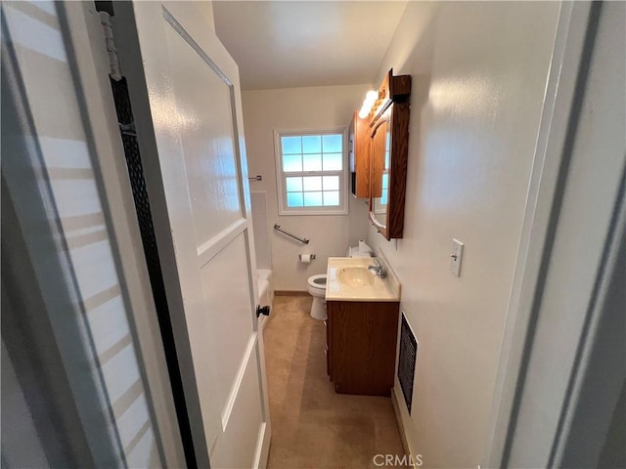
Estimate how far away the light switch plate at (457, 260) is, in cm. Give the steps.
Edge pixels: (458, 240), (454, 275)
Physical span ≈ 12.4 cm
Span in the image = √((458 − 454)² + (275 − 240)²) = 35 px
Focal length ≈ 250 px
Distance = focal length × physical span / span in the image = 250 × 12.4 / 35 = 88.6 cm
